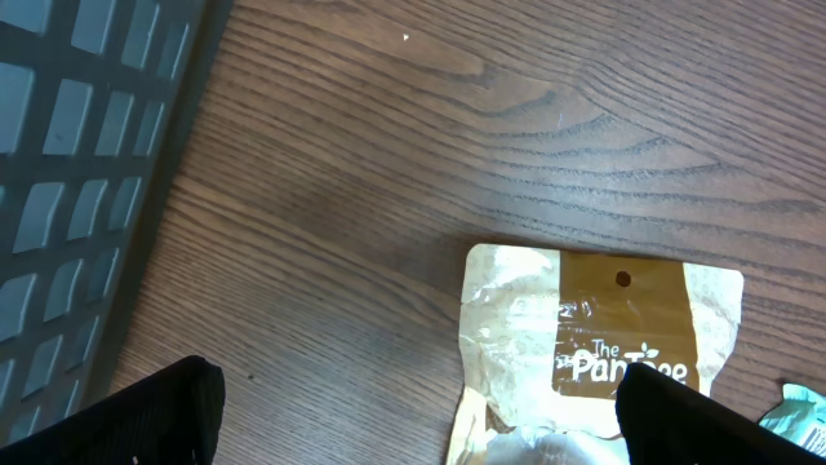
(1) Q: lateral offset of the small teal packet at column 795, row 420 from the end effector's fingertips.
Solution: right 8.2 inches
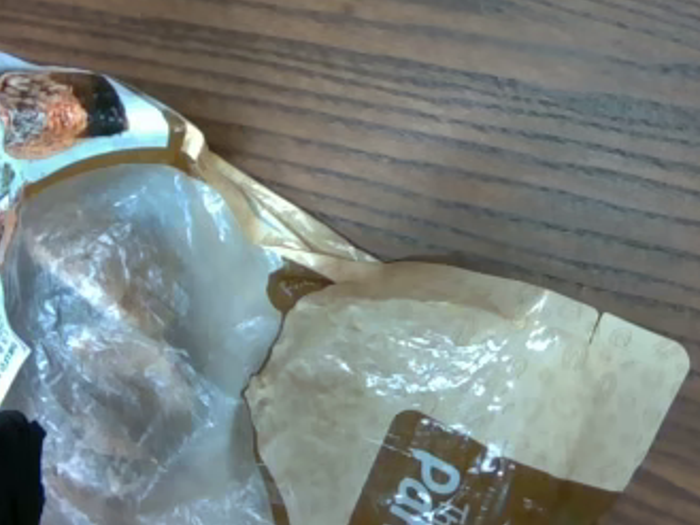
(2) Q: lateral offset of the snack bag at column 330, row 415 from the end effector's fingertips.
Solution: left 0.8 inches
